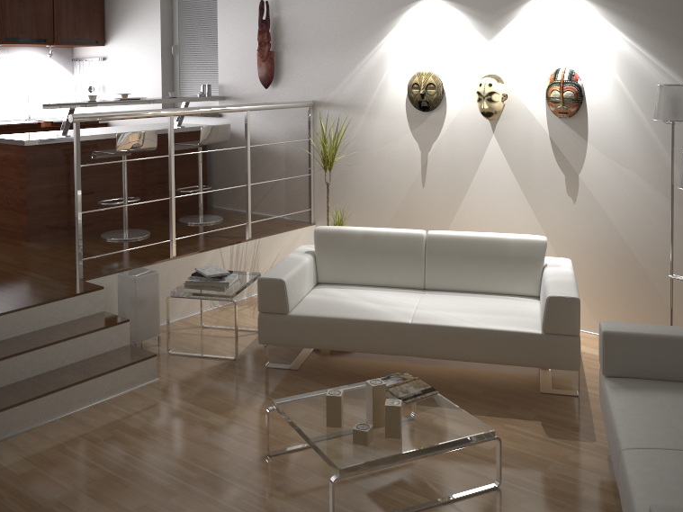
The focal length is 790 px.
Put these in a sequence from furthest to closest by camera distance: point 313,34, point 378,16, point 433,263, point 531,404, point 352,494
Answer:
point 313,34, point 378,16, point 433,263, point 531,404, point 352,494

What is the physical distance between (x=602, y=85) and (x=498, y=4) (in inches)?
36.6

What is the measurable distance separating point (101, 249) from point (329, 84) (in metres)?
2.23

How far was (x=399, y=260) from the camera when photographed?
505cm

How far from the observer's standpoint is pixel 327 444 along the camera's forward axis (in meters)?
3.40

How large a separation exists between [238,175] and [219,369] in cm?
281

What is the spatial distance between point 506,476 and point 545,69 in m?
2.77

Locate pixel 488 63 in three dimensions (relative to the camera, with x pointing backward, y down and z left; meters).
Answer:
(-5.50, -1.36, -1.05)

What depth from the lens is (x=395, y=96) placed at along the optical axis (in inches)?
238

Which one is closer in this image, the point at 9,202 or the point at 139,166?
the point at 9,202

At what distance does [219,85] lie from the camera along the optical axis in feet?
23.8

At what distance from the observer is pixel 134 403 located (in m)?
4.40

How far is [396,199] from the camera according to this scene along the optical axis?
6.24m

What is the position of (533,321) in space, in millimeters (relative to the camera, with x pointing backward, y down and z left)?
(-4454, 342, -1037)

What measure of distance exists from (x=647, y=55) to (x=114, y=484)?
3.83 meters

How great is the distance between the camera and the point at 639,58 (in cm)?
487

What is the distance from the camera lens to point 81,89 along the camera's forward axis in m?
8.64

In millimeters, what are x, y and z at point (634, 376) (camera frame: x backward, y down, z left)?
(-3712, 518, -1301)

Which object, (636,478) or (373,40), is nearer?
(636,478)

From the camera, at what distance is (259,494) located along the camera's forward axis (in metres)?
3.54

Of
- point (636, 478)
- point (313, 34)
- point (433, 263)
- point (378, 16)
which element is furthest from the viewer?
point (313, 34)

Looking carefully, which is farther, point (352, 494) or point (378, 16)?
point (378, 16)

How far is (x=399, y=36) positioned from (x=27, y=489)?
3966 millimetres
